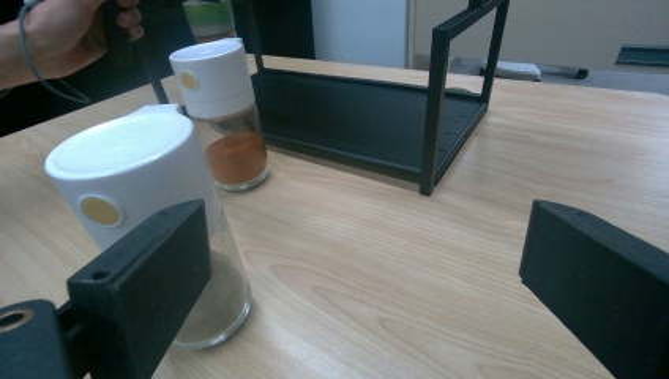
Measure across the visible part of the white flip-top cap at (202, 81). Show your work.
Actual size ~ 6.1 cm
Endpoints: (178, 87), (248, 72)
Size in the image = sqrt((248 - 178)**2 + (87 - 72)**2) = 72 px
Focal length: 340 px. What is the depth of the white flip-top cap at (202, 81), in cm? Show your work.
Depth = focal length * actual size / size in the image = 340 * 6.1 / 72 = 28.8 cm
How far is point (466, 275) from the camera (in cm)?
24.3
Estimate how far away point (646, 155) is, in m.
0.34
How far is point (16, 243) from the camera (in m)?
0.33
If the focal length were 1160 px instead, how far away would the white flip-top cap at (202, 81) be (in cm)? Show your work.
Depth = focal length * actual size / size in the image = 1160 * 6.1 / 72 = 98.3 cm
